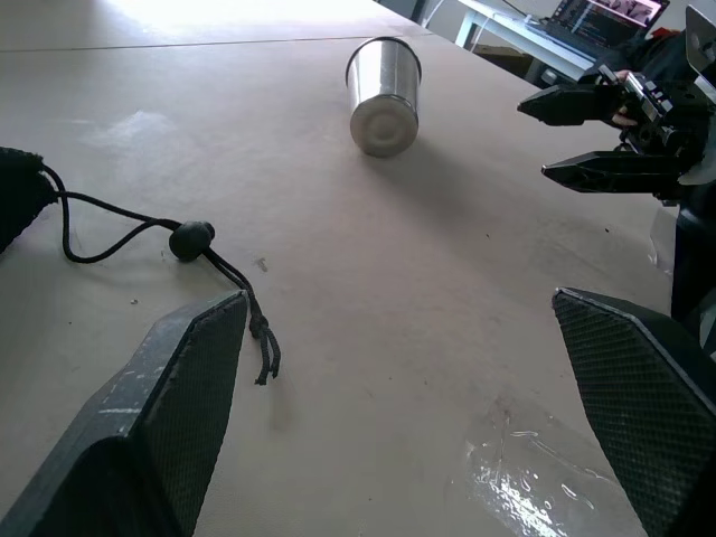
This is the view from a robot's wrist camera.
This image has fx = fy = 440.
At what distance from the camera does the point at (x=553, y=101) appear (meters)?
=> Roughly 0.317 m from the viewpoint.
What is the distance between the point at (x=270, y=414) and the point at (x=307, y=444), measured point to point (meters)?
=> Approximately 0.015 m.
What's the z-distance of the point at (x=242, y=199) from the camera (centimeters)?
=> Looks like 21.5 cm.
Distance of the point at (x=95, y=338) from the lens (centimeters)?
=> Estimated at 13.9 cm.
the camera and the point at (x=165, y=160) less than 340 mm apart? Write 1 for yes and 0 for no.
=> 1
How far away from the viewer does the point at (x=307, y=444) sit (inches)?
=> Looks like 5.3 in.
